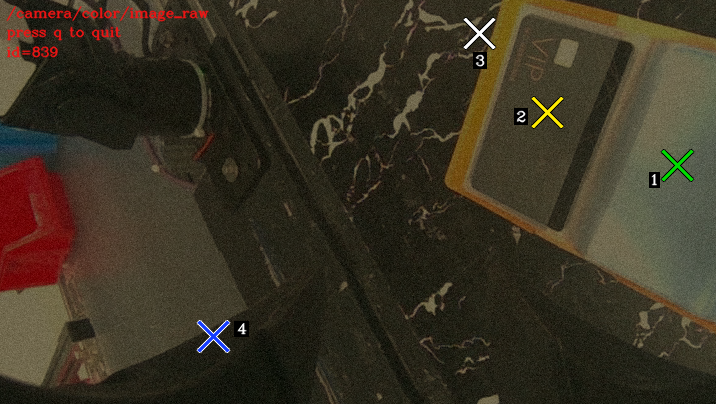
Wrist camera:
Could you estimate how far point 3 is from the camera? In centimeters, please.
26.5 cm.
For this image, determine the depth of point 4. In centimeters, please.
9.7 cm.
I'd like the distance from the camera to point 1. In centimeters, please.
18.9 cm.
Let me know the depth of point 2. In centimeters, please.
23.0 cm.
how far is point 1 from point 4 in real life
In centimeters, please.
17.7 cm.
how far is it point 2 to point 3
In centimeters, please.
6.2 cm.
